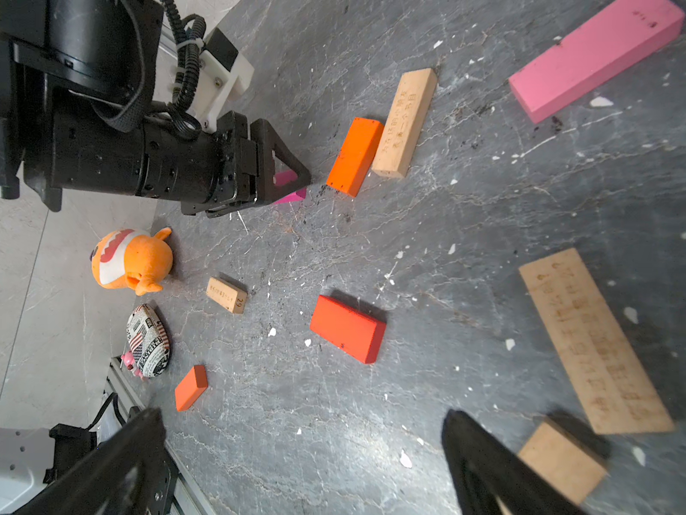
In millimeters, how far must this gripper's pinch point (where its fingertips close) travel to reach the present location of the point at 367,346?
122

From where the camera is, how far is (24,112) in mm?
139

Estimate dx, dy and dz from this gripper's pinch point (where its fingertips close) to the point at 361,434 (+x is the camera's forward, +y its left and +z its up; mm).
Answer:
(125, -24, -73)

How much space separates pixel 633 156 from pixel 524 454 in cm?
14.8

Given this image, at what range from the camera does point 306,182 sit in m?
0.292

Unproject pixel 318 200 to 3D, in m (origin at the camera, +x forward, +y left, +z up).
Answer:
(0.294, 0.028, 0.054)

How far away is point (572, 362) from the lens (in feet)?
0.496

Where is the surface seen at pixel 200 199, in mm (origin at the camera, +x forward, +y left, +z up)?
(223, 118, 44)

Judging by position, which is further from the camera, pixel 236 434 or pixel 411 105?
pixel 236 434

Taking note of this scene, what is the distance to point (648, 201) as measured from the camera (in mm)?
157

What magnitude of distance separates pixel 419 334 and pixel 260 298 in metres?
0.184

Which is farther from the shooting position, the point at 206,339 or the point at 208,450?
the point at 206,339

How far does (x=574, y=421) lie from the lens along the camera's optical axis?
15.7 centimetres

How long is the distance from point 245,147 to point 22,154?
136mm

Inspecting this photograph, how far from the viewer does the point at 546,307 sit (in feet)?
0.526

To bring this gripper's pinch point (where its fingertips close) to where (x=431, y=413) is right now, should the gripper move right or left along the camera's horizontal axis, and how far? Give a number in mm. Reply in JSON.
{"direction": "right", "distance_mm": 67}

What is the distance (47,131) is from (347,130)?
22.7 centimetres

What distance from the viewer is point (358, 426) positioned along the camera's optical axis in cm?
22.2

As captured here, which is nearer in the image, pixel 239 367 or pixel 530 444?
pixel 530 444

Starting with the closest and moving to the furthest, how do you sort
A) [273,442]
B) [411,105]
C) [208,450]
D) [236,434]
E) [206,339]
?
[411,105] < [273,442] < [236,434] < [208,450] < [206,339]

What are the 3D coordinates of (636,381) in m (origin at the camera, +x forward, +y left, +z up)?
(0.138, -0.122, -0.049)

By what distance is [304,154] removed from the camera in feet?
1.047

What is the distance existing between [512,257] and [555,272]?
1.05 inches

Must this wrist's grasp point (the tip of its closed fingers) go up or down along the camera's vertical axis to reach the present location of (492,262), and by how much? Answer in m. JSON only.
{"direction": "up", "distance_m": 0.048}

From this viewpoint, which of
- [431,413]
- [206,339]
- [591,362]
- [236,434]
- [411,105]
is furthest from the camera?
[206,339]

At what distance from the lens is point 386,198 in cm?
24.6

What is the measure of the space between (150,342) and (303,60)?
446 millimetres
